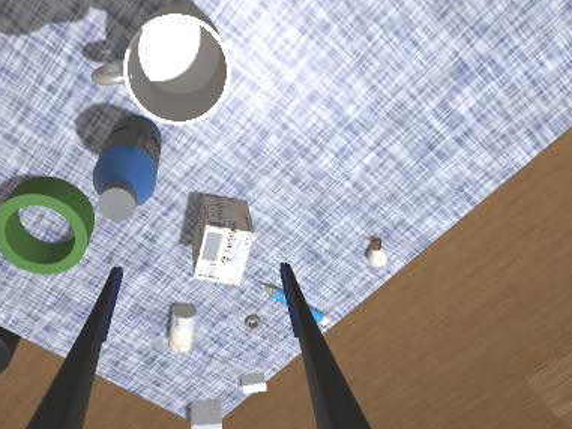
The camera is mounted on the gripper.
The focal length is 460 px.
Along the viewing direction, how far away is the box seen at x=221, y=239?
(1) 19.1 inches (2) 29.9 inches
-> (1) 19.1 inches
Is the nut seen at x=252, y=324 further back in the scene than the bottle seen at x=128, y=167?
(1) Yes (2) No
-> (1) Yes
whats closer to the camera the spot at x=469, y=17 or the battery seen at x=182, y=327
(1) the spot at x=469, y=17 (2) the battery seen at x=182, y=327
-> (1) the spot at x=469, y=17
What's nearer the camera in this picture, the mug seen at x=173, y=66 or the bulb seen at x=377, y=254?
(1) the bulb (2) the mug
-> (2) the mug
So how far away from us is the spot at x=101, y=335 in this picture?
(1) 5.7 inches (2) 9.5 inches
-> (1) 5.7 inches
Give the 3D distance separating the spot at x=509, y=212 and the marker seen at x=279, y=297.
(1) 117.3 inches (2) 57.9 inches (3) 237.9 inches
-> (2) 57.9 inches
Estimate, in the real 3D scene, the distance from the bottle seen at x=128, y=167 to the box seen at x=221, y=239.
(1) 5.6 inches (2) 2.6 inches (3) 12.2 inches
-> (1) 5.6 inches
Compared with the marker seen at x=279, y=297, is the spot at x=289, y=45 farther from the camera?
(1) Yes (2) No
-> (2) No
